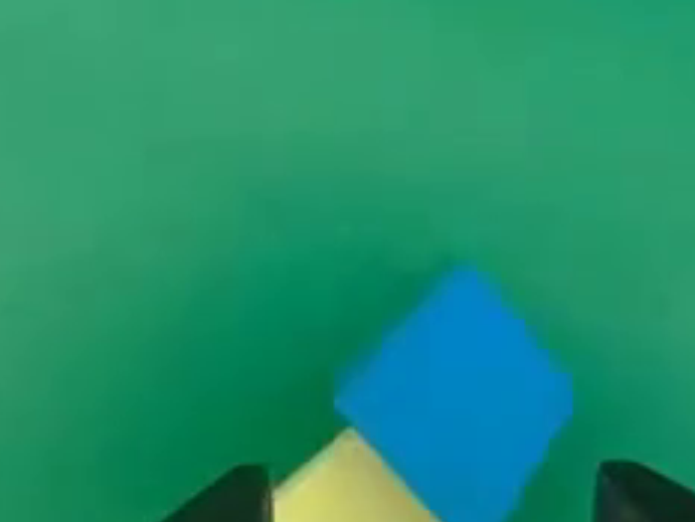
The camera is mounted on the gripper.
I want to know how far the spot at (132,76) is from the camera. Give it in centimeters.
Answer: 15.6 cm
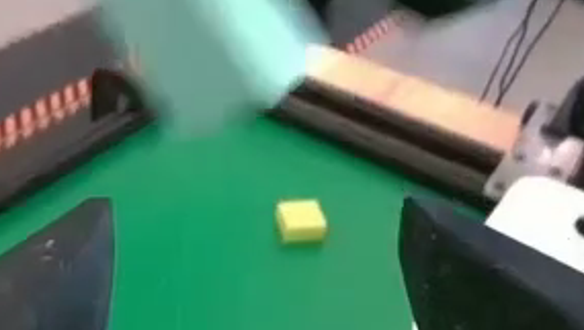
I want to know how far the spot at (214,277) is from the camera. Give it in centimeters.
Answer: 46.8 cm
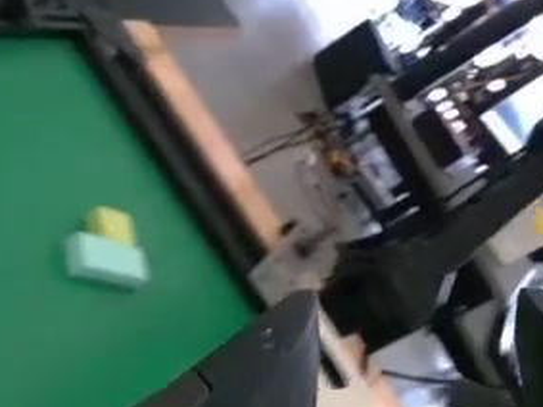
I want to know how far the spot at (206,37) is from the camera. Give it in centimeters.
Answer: 317.3 cm
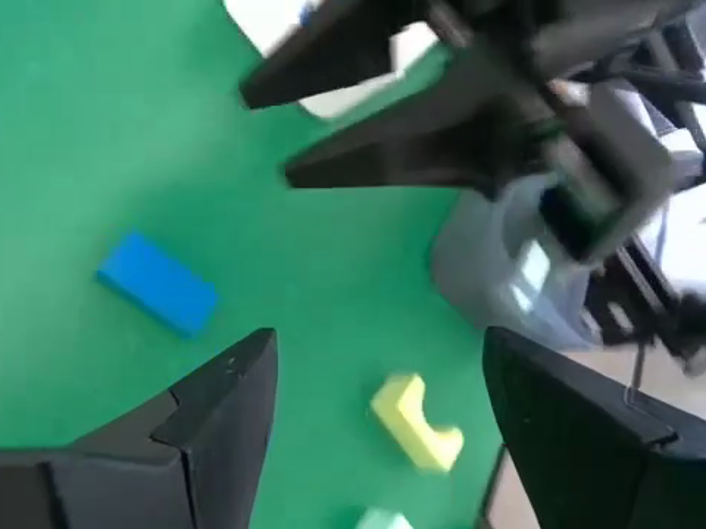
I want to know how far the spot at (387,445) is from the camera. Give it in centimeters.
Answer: 33.7 cm
